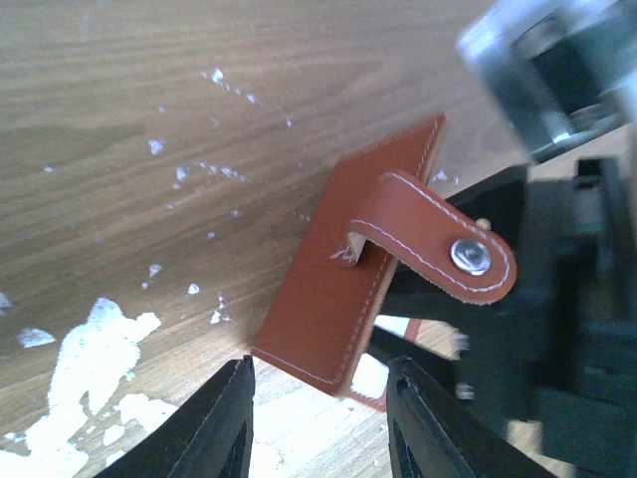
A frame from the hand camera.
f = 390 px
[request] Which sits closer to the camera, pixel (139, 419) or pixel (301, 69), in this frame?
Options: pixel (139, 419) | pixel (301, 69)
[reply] pixel (139, 419)
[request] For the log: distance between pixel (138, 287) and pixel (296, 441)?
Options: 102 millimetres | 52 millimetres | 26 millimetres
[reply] 102 millimetres
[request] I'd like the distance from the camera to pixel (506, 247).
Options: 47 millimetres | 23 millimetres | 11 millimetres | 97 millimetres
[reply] 97 millimetres
